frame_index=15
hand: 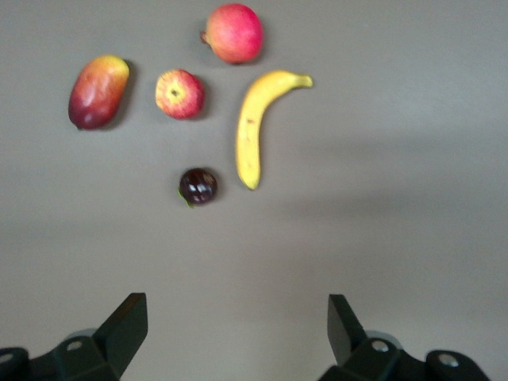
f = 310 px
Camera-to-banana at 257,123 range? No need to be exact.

46 cm

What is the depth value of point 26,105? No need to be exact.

50 cm

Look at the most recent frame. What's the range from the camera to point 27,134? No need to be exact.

50 cm

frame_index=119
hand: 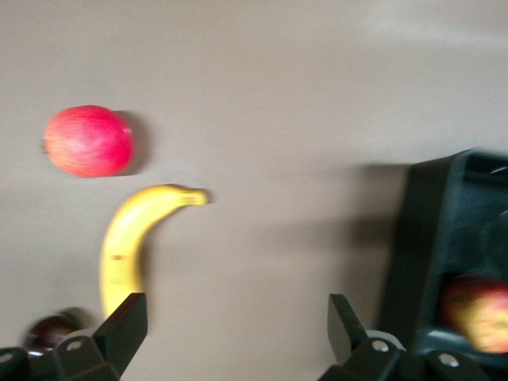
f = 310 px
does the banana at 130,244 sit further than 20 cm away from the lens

Yep

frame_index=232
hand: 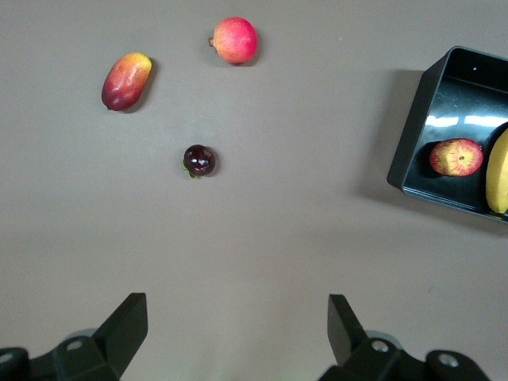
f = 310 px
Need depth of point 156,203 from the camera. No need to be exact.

64 cm

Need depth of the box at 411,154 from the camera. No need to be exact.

51 cm

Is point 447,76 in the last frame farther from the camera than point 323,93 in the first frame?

Yep

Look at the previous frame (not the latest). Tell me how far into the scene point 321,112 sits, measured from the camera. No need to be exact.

35 cm

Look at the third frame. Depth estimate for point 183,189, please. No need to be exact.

63 cm

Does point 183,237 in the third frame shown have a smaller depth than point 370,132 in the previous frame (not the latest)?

Nope

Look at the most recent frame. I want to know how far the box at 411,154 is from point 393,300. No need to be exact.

31 cm

